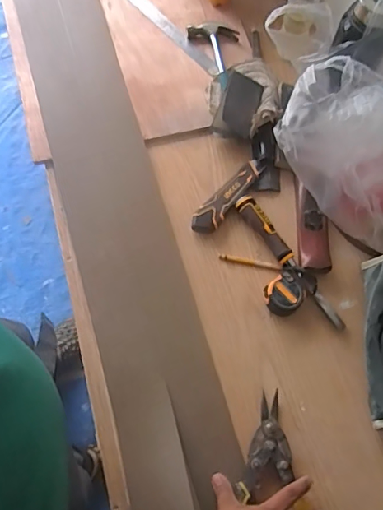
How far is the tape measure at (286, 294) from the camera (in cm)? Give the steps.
Opposite edges: (268, 309), (299, 283)
Real size ≈ 6.5 cm
Size in pixels = √((299 - 268)² + (309 - 283)²) = 40 px
Focal length ≈ 470 px
Distance from the camera = focal length · real size / size in pixels = 470 · 6.5 / 40 = 76.4 cm
